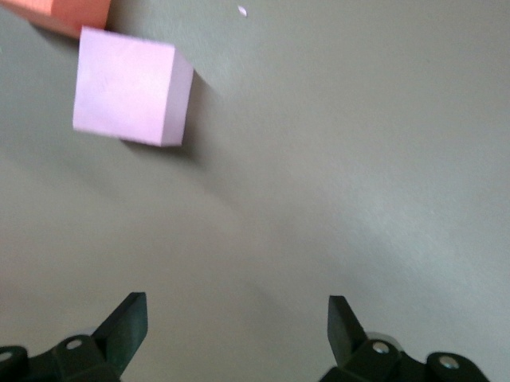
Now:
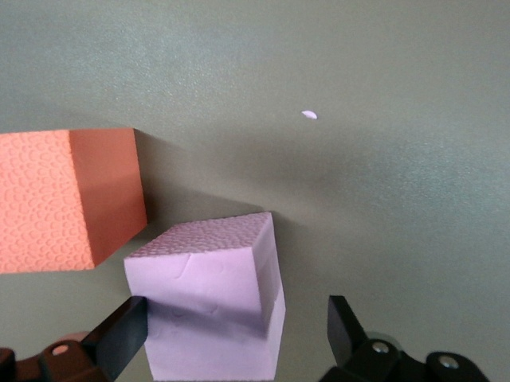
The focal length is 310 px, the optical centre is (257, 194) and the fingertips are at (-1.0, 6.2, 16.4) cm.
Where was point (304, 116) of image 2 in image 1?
[238, 9]
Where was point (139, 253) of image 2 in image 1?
[96, 31]
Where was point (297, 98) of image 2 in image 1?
out of view
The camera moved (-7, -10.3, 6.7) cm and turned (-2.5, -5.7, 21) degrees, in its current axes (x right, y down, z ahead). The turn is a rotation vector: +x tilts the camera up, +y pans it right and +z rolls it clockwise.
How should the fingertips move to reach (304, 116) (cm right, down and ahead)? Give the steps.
Same point in image 1: (238, 9)
Lens distortion: small
With the camera's turn undone = (238, 9) rotated by (2.5, 5.7, -21) degrees = (200, 7)
Disparity in y = 7 − 116 = -109 px
Pixels from centre = 7 − 194 = -187 px
Depth = (focal length × move down − pixels from centre × move ahead) ÷ disparity = (310 × (-10.3) − (-187) × 6.7) ÷ (-109) = (-3193 − (-1252.9)) ÷ (-109) = -1940.1 ÷ (-109) = 17.8 cm
Right of the camera = (x − centre x) × depth ÷ focal length = (304 − 257) × 17.8 ÷ 310 = 2.7 cm
Down from the camera = (y − centre y) × depth ÷ focal length = (116 − 194) × 17.8 ÷ 310 = -4.5 cm
From the fingertips = (right, down, depth) − fingertips = (2.7, -4.5, 17.8) − (-1.0, 6.2, 16.4) = (3.7, -10.7, 1.4) cm
Is that point where the fingertips would close? no
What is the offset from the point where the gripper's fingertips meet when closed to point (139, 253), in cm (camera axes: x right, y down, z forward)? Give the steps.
Same point in image 1: (96, 31)
Lens distortion: small
With the camera's turn undone = (96, 31) rotated by (2.5, 5.7, -21) degrees = (83, 84)
Disparity in y = 84 − 253 = -169 px
Pixels from centre = 84 − 194 = -110 px
Depth = (focal length × move down − pixels from centre × move ahead) ÷ disparity = (310 × (-10.3) − (-110) × 6.7) ÷ (-169) = (-3193 − (-737)) ÷ (-169) = -2456 ÷ (-169) = 14.5 cm
Right of the camera = (x − centre x) × depth ÷ focal length = (139 − 257) × 14.5 ÷ 310 = -5.5 cm
Down from the camera = (y − centre y) × depth ÷ focal length = (253 − 194) × 14.5 ÷ 310 = 2.8 cm
From the fingertips = (right, down, depth) − fingertips = (-5.5, 2.8, 14.5) − (-1.0, 6.2, 16.4) = (-4.5, -3.4, -1.9) cm
Is that point where the fingertips would close? no
